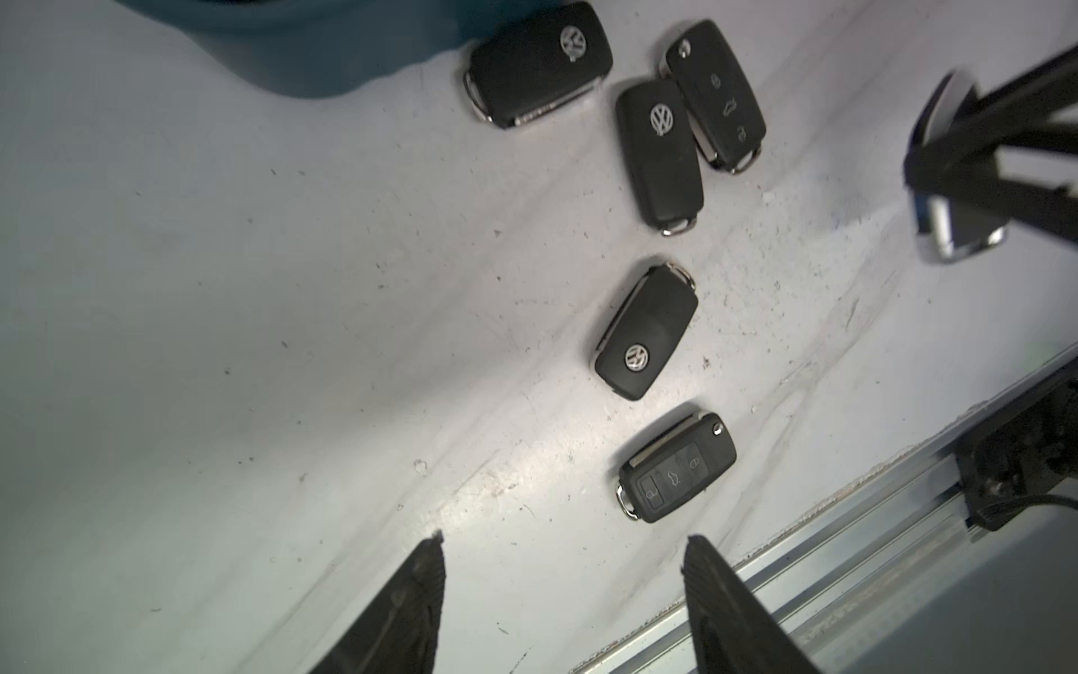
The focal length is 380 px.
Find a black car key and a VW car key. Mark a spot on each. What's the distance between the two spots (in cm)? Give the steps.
Black car key: at (544, 62), depth: about 16.4 cm
VW car key: at (653, 120), depth: about 17.7 cm
Offset across the image: about 5.3 cm
Depth offset = 17.7 - 16.4 = 1.3 cm
Straight-line distance = sqrt(offset across the image^2 + depth offset^2) = sqrt(5.3^2 + 1.3^2) = 5.5 cm
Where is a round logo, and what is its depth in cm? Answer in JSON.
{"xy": [574, 45], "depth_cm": 16.6}
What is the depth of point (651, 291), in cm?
18.8
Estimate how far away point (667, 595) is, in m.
0.222
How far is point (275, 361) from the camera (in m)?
0.162
